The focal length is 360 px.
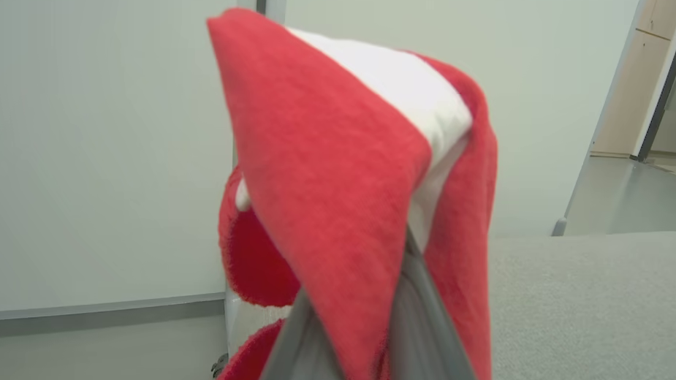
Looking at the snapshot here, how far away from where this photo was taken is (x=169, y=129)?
672 millimetres

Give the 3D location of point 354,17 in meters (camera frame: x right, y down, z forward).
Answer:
(0.032, -0.340, 0.688)

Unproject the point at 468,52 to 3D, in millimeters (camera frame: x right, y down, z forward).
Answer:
(299, -315, 789)

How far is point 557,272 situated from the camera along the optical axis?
1.710 ft

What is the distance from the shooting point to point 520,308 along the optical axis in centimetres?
43.5

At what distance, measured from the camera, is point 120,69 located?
0.610 m

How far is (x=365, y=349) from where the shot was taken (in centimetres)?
6.3

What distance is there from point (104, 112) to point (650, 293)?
36.04 inches

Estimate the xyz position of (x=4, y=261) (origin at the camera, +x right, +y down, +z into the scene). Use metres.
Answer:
(-0.612, 0.131, 0.670)

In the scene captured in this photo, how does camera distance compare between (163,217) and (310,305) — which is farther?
(163,217)

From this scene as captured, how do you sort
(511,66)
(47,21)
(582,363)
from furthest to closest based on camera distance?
(511,66)
(47,21)
(582,363)

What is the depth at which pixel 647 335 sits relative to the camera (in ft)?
1.345

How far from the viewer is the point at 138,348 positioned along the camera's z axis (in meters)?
0.755

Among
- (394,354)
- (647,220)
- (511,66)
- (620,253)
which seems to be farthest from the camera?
(647,220)

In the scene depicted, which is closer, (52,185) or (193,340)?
(52,185)

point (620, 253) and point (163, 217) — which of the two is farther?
point (163, 217)

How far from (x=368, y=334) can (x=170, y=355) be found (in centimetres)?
82.3

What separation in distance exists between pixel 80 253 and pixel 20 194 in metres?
0.148

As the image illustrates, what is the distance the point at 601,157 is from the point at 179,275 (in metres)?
3.786

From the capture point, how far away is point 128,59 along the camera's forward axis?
60.7cm

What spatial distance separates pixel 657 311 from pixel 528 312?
198 millimetres

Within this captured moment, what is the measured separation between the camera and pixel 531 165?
3.214 ft

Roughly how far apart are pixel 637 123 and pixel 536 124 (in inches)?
133.16
